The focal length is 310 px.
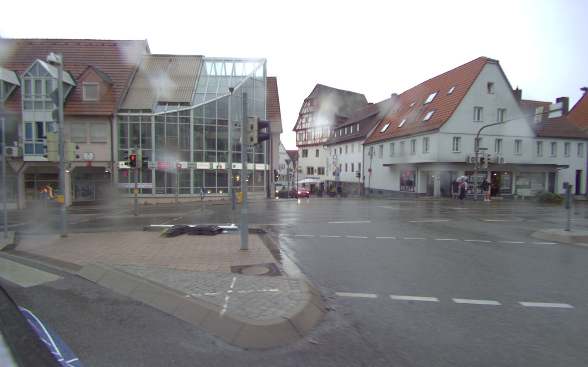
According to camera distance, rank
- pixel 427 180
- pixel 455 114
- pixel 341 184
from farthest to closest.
1. pixel 341 184
2. pixel 427 180
3. pixel 455 114

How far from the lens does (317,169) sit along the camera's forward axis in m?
61.2

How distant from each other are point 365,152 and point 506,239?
3136 cm

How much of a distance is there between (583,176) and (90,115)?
43.6 m

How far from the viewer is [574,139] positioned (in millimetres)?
29373

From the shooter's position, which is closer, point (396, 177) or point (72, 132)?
point (72, 132)

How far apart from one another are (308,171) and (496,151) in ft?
130

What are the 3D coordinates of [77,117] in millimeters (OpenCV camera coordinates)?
(-14419, -4315, 20768)

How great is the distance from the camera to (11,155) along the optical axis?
20685mm

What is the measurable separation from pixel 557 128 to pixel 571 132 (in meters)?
1.31

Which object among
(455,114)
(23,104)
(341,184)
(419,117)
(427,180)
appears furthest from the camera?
(341,184)

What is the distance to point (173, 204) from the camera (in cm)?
2216

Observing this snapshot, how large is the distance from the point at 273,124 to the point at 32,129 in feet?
60.7

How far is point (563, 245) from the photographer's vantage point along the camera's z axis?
6442 millimetres

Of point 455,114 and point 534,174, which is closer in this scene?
point 455,114

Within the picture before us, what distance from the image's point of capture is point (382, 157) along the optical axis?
34064 millimetres

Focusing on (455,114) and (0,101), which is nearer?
(0,101)

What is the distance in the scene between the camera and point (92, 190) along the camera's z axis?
965 inches

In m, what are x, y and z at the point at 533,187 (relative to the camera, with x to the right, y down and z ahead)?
(22.63, 0.51, 28.30)

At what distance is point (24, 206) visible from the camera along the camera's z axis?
21586 mm

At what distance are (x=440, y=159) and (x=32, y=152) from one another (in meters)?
30.5

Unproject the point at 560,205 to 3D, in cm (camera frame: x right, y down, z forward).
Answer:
(2124, 178, 2396)

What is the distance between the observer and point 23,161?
67.9 ft
